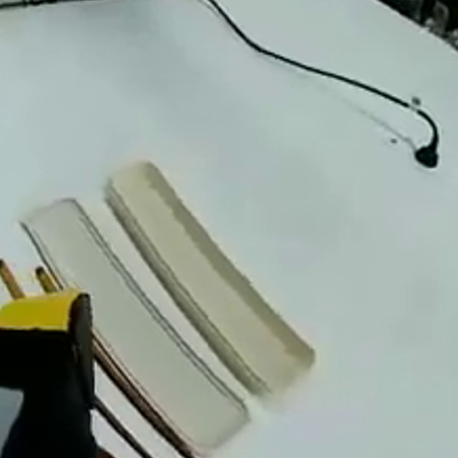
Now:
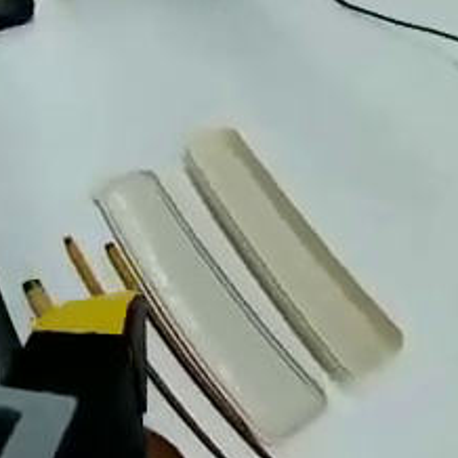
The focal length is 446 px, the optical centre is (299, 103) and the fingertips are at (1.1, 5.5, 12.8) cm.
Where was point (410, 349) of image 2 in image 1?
[321, 366]
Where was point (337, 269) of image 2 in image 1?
[251, 295]
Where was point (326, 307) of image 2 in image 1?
[242, 329]
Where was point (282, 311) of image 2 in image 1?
[202, 333]
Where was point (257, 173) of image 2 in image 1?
[173, 205]
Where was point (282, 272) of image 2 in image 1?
[201, 296]
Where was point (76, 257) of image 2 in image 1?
[8, 279]
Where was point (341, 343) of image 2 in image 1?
[258, 361]
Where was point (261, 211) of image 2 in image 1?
[178, 240]
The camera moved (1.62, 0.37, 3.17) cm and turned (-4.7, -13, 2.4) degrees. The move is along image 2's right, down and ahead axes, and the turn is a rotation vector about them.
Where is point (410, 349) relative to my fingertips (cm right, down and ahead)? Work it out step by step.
Same point in image 1: (321, 366)
Lens distortion: too large to triangulate
Estimated depth ~ 28.4 cm
Right of the camera ~ 8.1 cm
Down from the camera ~ 18.1 cm
From the fingertips = (right, down, depth) - fingertips = (8.1, 18.1, 28.4) - (1.1, 5.5, 12.8) = (7.0, 12.6, 15.6) cm
Is that point where the fingertips would close? no
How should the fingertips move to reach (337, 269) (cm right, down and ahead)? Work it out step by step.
Same point in image 1: (251, 295)
Lens distortion: too large to triangulate
Estimated depth ~ 31.3 cm
Right of the camera ~ 2.8 cm
Down from the camera ~ 12.4 cm
From the fingertips = (right, down, depth) - fingertips = (2.8, 12.4, 31.3) - (1.1, 5.5, 12.8) = (1.7, 6.9, 18.5) cm
Is that point where the fingertips would close? no
